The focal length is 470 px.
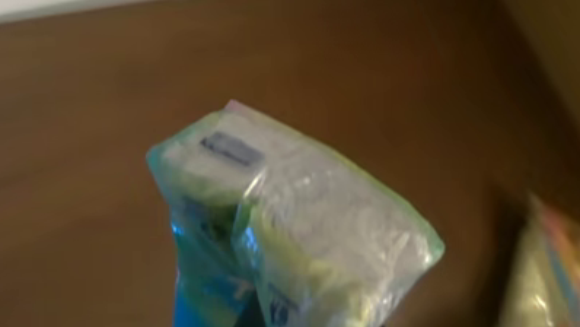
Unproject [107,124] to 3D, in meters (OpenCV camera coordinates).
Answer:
(-0.130, -0.028, 0.340)

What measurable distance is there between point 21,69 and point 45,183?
0.083m

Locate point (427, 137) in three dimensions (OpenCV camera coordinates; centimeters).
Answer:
(13.4, -2.5, 45.3)

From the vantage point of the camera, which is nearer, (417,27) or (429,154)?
(429,154)

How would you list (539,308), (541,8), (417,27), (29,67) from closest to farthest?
(29,67), (539,308), (417,27), (541,8)

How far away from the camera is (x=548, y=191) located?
0.497m

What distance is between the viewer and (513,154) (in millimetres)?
494

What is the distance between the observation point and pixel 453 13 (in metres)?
0.527

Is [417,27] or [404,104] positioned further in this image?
[417,27]

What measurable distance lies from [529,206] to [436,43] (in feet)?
0.645

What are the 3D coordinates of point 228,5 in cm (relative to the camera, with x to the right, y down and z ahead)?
(-5.4, -13.9, 41.0)

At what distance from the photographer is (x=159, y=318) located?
0.316 m

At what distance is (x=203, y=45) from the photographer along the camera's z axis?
0.389 meters

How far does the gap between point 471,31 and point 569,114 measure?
0.160 m

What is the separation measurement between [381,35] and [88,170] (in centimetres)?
30.3

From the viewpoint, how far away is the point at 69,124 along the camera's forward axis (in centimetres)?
33.0

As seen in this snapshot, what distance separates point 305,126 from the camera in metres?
0.404

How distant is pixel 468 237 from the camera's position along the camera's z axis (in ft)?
1.431

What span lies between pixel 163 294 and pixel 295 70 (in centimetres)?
21.3

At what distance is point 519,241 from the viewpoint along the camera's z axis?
45.7 centimetres

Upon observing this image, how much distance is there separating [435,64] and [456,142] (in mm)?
87

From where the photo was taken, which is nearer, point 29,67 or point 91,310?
point 91,310

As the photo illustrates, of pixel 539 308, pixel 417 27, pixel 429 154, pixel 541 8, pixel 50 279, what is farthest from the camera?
pixel 541 8
